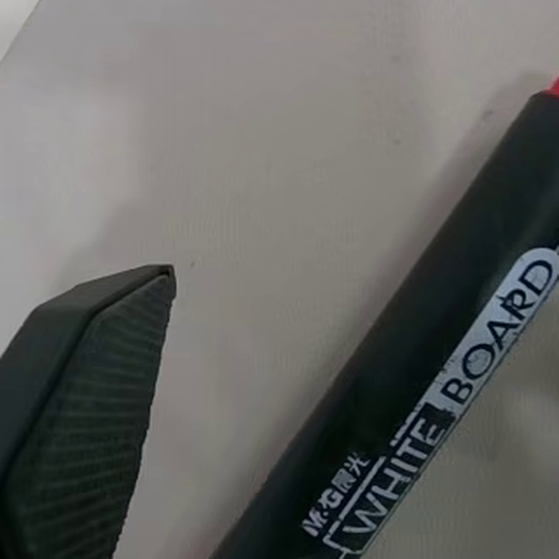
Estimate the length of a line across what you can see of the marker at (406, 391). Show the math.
Real span ≈ 1.7 cm
Edge pixels: (353, 355), (455, 426)
Span in pixels = sqrt((455 - 353)^2 + (426 - 355)^2) = 124 px
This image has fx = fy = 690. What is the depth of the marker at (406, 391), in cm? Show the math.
Distance = focal length * real span / span in pixels = 690 * 1.7 / 124 = 9.5 cm
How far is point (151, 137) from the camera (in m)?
0.141
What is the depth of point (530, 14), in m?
0.113
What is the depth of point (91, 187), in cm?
14.5
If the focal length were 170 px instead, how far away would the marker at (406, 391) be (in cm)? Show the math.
Distance = focal length * real span / span in pixels = 170 * 1.7 / 124 = 2.3 cm
